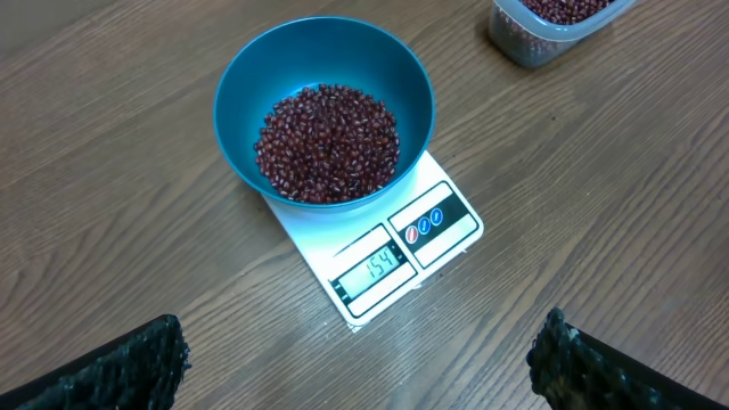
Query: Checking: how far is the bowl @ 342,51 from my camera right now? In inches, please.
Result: approximately 13.0 in
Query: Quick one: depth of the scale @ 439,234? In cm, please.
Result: approximately 33.6 cm
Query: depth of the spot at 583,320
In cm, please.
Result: approximately 32.8 cm
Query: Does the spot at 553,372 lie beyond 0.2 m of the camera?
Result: no
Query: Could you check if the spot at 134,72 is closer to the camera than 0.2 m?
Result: no
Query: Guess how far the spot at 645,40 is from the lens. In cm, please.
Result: approximately 43.9 cm
